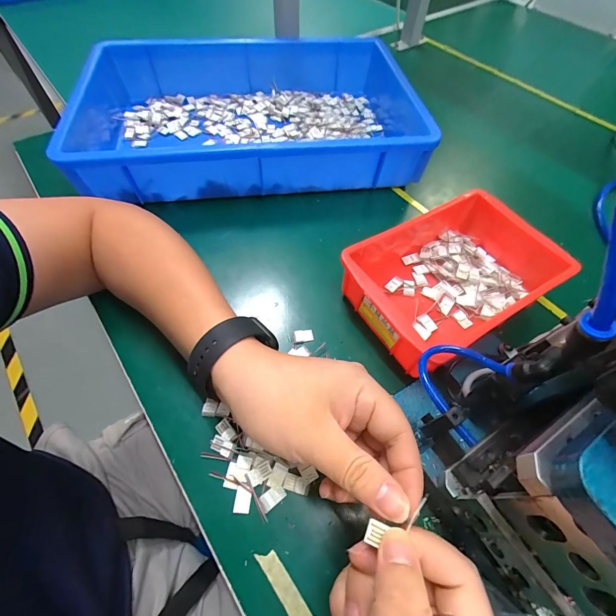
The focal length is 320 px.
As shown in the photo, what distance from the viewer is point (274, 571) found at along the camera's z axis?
221mm

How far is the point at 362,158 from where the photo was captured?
379 millimetres

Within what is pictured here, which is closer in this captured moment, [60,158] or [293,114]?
[60,158]

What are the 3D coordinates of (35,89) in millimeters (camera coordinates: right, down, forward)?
(-787, -629, 911)

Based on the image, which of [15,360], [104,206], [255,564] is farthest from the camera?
[15,360]

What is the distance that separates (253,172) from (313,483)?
1.074 ft

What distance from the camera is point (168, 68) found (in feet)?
1.647

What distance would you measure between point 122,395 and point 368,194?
1.138 metres

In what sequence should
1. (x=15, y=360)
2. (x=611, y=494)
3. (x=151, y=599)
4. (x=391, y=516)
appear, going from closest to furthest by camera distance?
1. (x=611, y=494)
2. (x=391, y=516)
3. (x=151, y=599)
4. (x=15, y=360)

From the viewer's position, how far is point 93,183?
1.166 ft

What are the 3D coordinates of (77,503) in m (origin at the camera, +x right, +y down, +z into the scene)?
(-0.236, 0.200, 0.324)

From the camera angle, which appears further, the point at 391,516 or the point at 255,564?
the point at 255,564

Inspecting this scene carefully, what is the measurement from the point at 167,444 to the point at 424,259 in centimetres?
31.8

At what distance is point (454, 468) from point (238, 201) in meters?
0.364

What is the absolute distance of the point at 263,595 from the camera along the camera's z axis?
0.705 ft

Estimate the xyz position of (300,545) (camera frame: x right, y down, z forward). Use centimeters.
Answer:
(-0.5, 17.4, 23.1)

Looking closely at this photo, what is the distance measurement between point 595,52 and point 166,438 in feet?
4.199

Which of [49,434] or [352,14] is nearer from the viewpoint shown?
[49,434]

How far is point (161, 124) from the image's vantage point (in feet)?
1.510

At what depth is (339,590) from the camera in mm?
185

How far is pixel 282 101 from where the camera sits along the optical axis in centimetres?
51.2

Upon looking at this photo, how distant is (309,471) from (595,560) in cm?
16.9

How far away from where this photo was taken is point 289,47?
1.581ft
